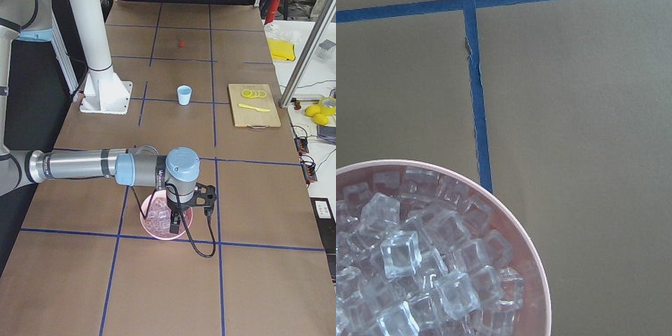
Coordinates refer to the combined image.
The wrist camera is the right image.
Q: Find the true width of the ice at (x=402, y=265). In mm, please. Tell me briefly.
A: About 26 mm across.
